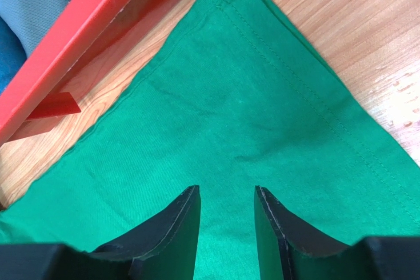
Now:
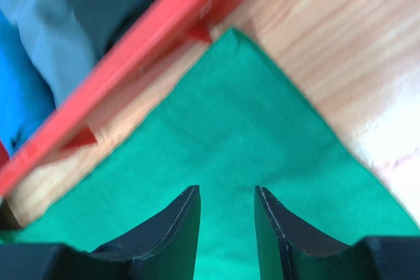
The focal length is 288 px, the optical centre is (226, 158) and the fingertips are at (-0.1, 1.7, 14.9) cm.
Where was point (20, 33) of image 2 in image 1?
out of view
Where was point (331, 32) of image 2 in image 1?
out of view
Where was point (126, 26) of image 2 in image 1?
out of view
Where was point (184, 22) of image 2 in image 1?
out of view
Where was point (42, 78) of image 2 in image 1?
[11, 31]
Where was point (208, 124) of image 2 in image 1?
[203, 85]
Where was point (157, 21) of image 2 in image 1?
out of view
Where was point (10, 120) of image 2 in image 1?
out of view
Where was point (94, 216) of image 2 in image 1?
[80, 193]
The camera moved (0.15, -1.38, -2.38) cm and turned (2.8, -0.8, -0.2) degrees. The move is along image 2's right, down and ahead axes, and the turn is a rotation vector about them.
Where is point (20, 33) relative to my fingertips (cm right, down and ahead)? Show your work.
In image 1: out of view, so can't triangulate
Depth by eye ≈ 21.7 cm
Right of the camera ≈ -15.8 cm
Down from the camera ≈ -9.6 cm
From the fingertips = (right, down, depth) − fingertips = (-15.8, -9.6, 21.7) − (-0.1, 1.7, 14.9) = (-15.7, -11.3, 6.8) cm
Would closing now pinch that exact spot? no
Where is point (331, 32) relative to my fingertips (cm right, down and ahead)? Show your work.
In image 1: out of view, so can't triangulate
Depth by eye ≈ 17.7 cm
Right of the camera ≈ 6.5 cm
Down from the camera ≈ -7.9 cm
From the fingertips = (right, down, depth) − fingertips = (6.5, -7.9, 17.7) − (-0.1, 1.7, 14.9) = (6.6, -9.6, 2.8) cm
Would closing now pinch that exact spot? no
